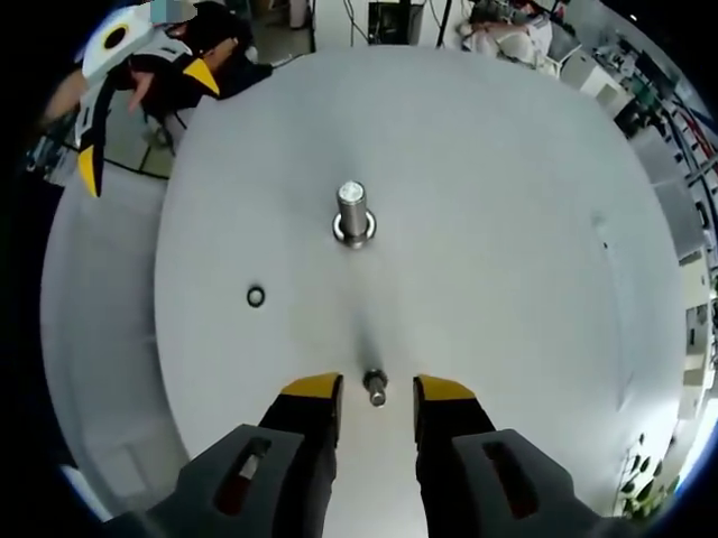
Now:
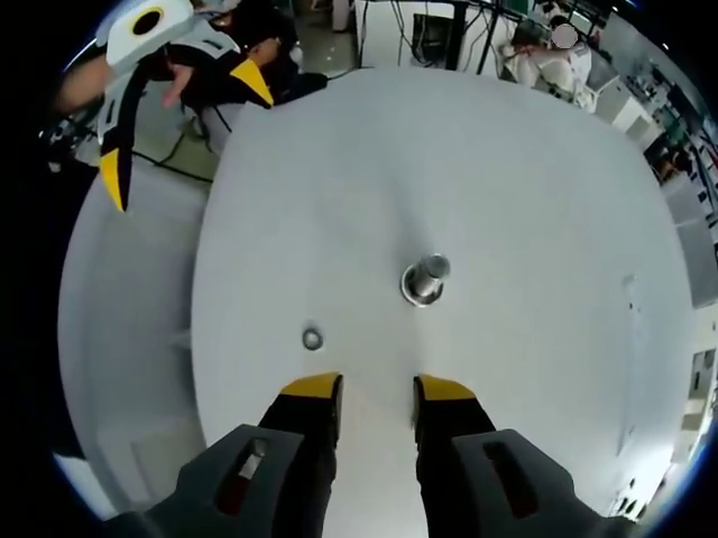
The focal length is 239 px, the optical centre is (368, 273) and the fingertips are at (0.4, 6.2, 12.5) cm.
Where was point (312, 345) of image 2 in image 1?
[256, 302]
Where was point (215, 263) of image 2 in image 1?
[174, 246]
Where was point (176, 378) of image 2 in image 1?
[151, 376]
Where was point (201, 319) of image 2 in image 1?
[164, 306]
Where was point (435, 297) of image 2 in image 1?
[370, 235]
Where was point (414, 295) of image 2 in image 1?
[349, 237]
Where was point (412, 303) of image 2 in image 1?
[347, 246]
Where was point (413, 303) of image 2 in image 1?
[348, 246]
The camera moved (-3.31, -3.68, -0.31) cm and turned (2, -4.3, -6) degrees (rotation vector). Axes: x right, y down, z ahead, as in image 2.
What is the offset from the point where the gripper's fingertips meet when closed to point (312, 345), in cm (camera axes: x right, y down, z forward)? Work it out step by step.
In image 1: (256, 302)
Lens distortion: small
Corrected for the turn = (256, 302) rotated by (-2, 4.3, 6) degrees = (274, 299)
Disparity in y = 299 − 345 = -46 px
Pixels from centre = 299 − 273 = 26 px
Depth = (focal length × move down − pixels from centre × move ahead) ÷ disparity = (239 × (-3.68) − 26 × (-0.31)) ÷ (-46) = (-879.52 − (-8.06)) ÷ (-46) = -871.46 ÷ (-46) = 18.9 cm
Right of the camera ≈ -4.7 cm
Down from the camera ≈ 6.0 cm
From the fingertips = (right, down, depth) − fingertips = (-4.7, 6.0, 18.9) − (0.4, 6.2, 12.5) = (-5.1, -0.2, 6.4) cm
Between the fingers? no
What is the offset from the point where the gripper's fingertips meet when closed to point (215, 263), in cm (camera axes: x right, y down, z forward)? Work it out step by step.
In image 1: (174, 246)
Lens distortion: too large to triangulate
Estimated depth ≈ 22.5 cm
Right of the camera ≈ -16.8 cm
Down from the camera ≈ -1.1 cm
From the fingertips = (right, down, depth) − fingertips = (-16.8, -1.1, 22.5) − (0.4, 6.2, 12.5) = (-17.2, -7.3, 10.0) cm
Between the fingers? no
